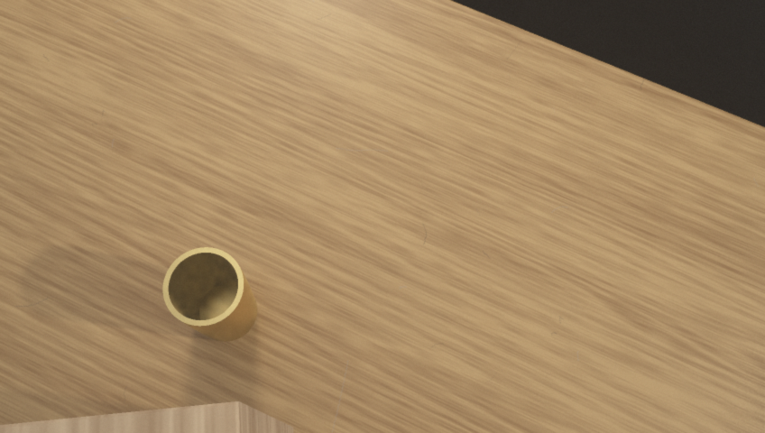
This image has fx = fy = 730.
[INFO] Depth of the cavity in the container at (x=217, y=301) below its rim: 4.9 centimeters
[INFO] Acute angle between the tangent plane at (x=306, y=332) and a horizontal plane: 0°
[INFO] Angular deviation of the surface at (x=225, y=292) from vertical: 90°
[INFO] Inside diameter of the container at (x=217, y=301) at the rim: 2.8 centimeters
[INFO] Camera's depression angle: 71°
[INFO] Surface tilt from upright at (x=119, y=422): 90°
